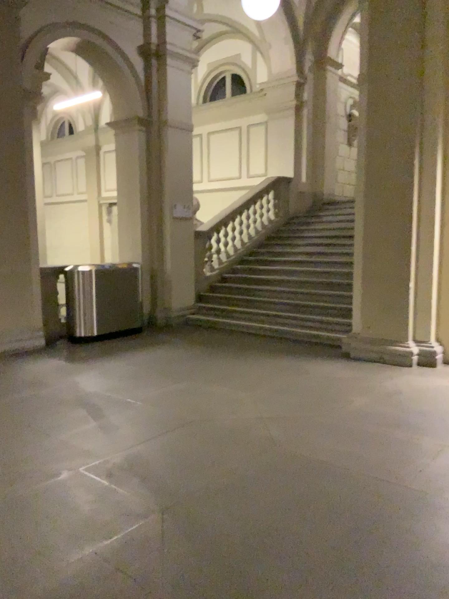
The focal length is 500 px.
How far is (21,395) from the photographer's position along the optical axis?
434 cm

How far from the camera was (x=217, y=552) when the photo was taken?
7.15 feet

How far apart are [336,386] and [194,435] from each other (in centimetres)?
166

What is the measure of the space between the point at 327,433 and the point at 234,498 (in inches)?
43.8

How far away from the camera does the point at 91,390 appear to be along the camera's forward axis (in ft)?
14.6

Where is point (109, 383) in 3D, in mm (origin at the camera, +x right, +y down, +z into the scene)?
(-1058, 845, 4645)

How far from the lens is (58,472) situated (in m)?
2.92

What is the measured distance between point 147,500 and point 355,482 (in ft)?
3.79

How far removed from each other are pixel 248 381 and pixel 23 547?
108 inches

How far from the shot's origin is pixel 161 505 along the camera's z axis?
8.40 ft

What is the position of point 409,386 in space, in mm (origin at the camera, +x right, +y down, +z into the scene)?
(1682, 843, 4520)

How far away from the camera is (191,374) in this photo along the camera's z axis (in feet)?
16.2

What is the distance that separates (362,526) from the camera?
93.2 inches

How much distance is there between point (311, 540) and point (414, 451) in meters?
1.25

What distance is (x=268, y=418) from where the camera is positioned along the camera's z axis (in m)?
3.78

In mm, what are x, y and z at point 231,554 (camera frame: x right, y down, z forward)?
(35, 1132, 2160)

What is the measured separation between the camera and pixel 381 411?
153 inches
